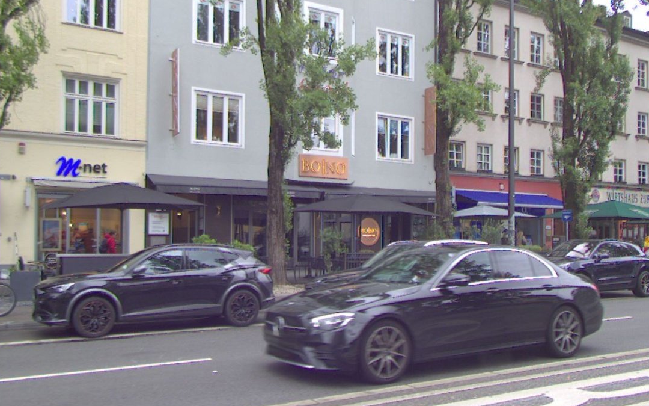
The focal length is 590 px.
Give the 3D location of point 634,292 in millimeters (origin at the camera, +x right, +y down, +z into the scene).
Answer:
(8552, 2397, 16614)

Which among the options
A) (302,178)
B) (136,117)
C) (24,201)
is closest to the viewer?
(24,201)

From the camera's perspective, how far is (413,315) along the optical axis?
21.5 ft

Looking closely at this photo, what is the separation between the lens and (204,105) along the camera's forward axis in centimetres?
2307

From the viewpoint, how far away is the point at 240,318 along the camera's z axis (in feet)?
36.0

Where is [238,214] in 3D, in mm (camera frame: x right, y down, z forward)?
(-3475, 456, 23716)

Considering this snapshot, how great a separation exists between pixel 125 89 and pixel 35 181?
14.8 ft

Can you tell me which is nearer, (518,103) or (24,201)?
(24,201)

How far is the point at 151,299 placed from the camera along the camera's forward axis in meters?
10.3

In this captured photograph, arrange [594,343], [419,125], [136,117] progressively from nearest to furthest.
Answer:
[594,343], [136,117], [419,125]

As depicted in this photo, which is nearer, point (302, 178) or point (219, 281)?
point (219, 281)

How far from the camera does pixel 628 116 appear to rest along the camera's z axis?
3732 cm

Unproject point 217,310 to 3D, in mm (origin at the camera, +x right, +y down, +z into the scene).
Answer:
(-1997, 1926, 10901)

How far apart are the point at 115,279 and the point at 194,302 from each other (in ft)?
4.84

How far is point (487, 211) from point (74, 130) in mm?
16649

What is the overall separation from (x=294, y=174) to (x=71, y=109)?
28.5 feet

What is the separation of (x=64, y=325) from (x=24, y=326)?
666 mm

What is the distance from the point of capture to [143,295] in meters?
10.1

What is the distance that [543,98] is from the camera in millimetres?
33369

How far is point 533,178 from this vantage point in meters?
32.7

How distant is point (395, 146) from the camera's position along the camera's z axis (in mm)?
27943

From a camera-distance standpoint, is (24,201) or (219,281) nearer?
(219,281)

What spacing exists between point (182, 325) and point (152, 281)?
915 millimetres
